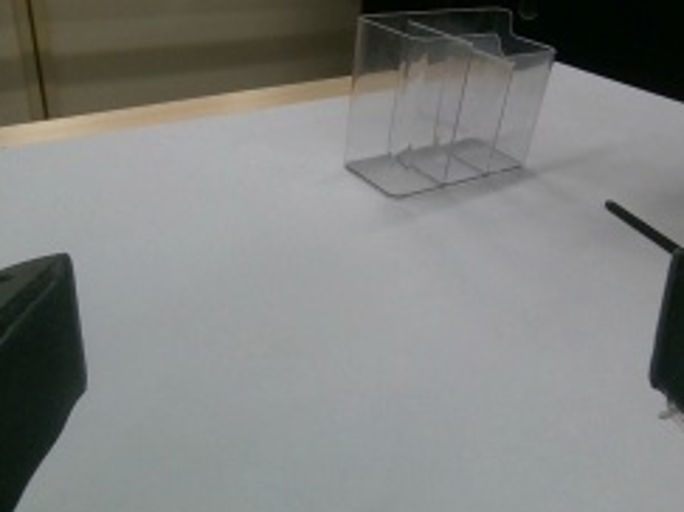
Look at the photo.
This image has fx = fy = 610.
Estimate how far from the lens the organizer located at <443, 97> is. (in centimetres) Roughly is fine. Around 36 cm
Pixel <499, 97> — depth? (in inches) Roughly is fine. Around 15 in
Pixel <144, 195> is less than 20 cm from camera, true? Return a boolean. False
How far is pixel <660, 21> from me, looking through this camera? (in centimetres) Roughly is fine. Around 99 cm
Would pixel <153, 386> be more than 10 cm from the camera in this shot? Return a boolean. True
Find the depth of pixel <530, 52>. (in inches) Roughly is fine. Around 15 in
